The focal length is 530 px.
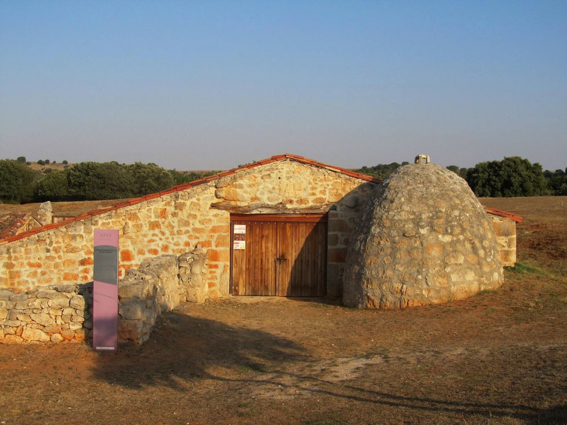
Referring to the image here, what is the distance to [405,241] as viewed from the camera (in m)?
9.99

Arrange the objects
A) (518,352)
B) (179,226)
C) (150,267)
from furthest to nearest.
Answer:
1. (179,226)
2. (150,267)
3. (518,352)

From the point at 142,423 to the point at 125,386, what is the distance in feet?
4.15

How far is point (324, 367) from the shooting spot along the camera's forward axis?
6.65 m

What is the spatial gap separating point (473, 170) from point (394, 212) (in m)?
31.4

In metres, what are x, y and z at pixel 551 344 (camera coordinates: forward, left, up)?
(6.77, -3.44, -1.70)

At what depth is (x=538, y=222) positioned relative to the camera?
1991 centimetres

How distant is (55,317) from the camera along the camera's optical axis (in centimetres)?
757

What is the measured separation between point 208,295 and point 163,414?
6818 mm

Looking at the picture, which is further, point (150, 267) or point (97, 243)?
point (150, 267)

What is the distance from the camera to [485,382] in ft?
17.6

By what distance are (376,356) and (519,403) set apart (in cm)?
255

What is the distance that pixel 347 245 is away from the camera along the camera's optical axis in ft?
40.2

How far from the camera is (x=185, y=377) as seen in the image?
6.53 metres

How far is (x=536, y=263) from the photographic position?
1497 centimetres

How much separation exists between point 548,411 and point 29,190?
1604 inches

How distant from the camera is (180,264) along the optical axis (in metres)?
10.8

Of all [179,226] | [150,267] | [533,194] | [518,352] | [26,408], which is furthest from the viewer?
[533,194]

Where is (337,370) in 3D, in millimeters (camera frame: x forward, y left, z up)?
(6453, -657, -1936)

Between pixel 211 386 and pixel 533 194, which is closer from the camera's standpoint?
pixel 211 386

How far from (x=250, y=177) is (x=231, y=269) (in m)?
2.24

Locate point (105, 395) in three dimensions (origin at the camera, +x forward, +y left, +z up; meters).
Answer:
(5.88, 1.99, -2.04)

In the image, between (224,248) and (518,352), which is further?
(224,248)
